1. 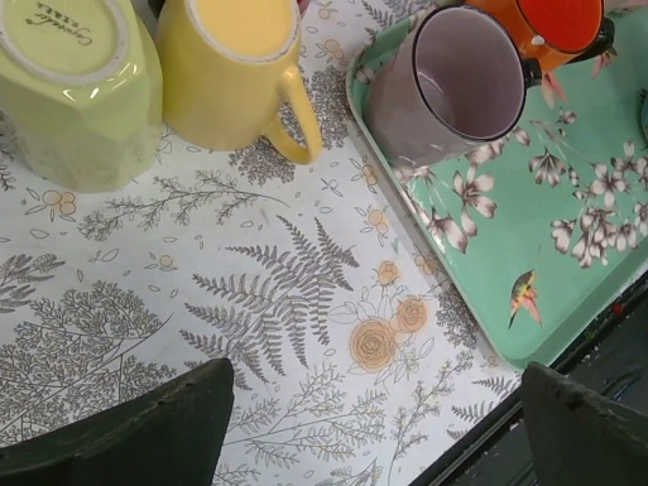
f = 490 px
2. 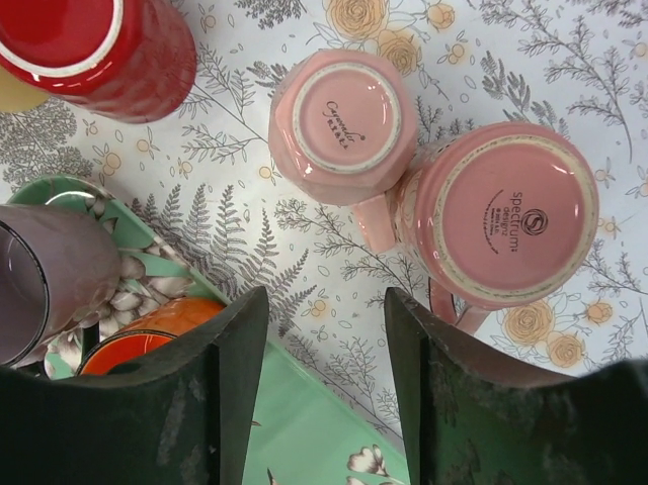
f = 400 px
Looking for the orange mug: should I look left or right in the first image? Right
